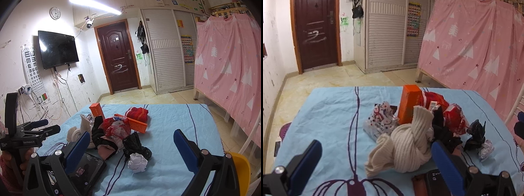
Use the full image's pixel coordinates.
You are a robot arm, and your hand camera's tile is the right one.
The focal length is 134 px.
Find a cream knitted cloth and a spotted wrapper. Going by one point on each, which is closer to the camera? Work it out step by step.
Cream knitted cloth: at (407, 144), depth ≈ 16.5 cm
Spotted wrapper: at (380, 120), depth ≈ 22.9 cm
Compare the depths: 16.5 < 22.9
Closer to the camera: cream knitted cloth
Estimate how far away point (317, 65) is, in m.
2.41
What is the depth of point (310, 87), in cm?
188.6
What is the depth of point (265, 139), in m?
0.94
